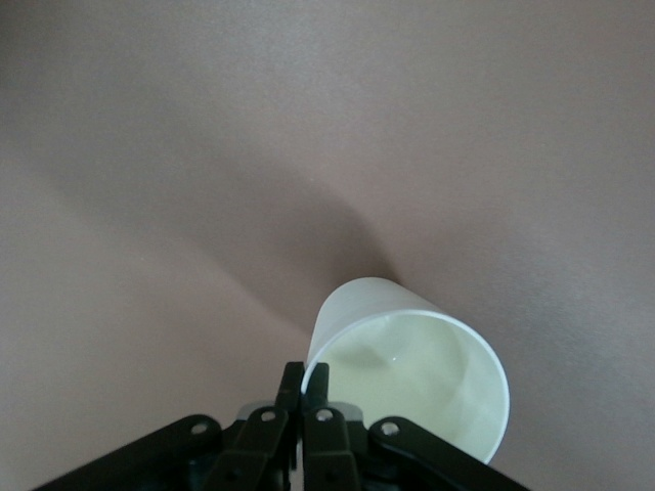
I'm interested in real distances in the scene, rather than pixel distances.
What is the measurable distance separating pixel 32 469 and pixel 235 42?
0.315 metres

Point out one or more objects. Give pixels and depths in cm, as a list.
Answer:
- cup (410, 377): 19.4 cm

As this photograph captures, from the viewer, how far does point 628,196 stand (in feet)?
0.648

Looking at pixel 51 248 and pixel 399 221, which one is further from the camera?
pixel 51 248

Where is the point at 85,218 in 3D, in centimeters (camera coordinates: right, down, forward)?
(-14.4, -1.8, 23.1)

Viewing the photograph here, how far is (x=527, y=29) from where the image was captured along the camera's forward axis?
0.610 feet

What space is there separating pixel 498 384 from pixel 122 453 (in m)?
0.123

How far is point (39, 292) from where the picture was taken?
0.803ft

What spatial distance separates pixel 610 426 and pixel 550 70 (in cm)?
19.9

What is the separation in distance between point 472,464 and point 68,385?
0.872 ft

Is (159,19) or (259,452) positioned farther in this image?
(159,19)

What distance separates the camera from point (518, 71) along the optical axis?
19.0cm

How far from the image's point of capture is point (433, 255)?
8.44 inches

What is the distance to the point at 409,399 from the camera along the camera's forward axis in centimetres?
18.4

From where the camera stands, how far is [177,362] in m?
0.246

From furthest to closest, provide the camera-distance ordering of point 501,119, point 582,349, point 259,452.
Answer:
point 582,349 > point 501,119 > point 259,452

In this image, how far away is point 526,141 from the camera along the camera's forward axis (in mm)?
197

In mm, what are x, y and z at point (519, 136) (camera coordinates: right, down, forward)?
(94, -57, 197)
